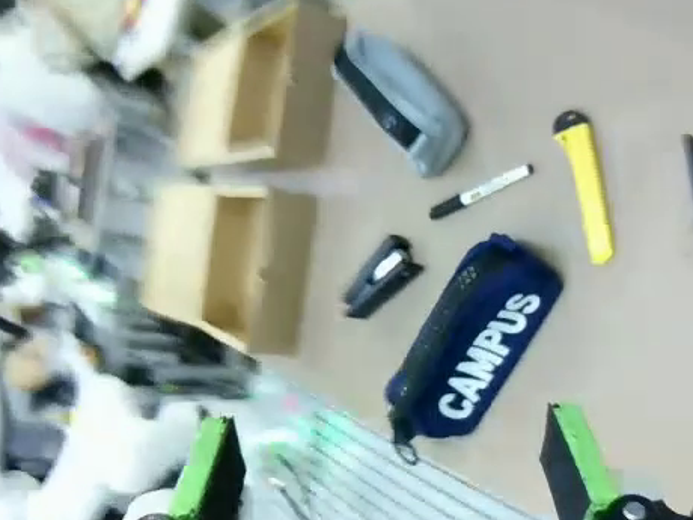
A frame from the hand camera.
1. how far away is the surface at <88, 192> from the surface at <255, 461>
No need to be exact. Write numbers in words.
One hundred seventy-nine centimetres.
2. Find the depth of the navy case near <478, 338>. No need to be exact. Write numbers in words.
Forty-nine centimetres.
3. What is the distance between the surface at <271, 407> and the navy case near <478, 338>, measured point to point? No need to be exact. Write numbers in words.
Sixty-six centimetres.
